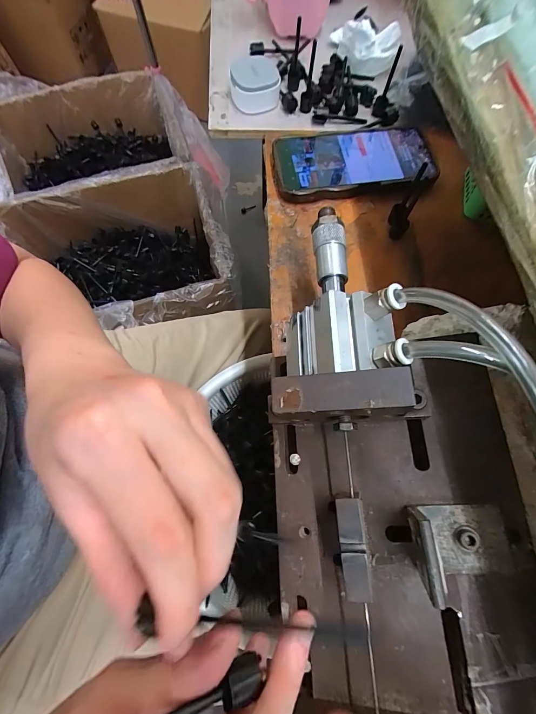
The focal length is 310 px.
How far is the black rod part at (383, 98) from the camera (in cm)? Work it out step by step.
Opposite edges: (400, 45), (380, 119)
Physical size across the view ≈ 8.4 cm
Size in the image = sqrt((400 - 380)^2 + (119 - 45)^2) = 77 px
Distance from the camera = focal length * physical size / size in the image = 310 * 8.4 / 77 = 33.8 cm
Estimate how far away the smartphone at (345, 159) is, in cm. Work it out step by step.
Opposite edges: (273, 170), (432, 156)
Physical size across the view ≈ 16.7 cm
Size in the image = sqrt((432 - 273)^2 + (170 - 156)^2) = 160 px
Distance from the camera = focal length * physical size / size in the image = 310 * 16.7 / 160 = 32.4 cm
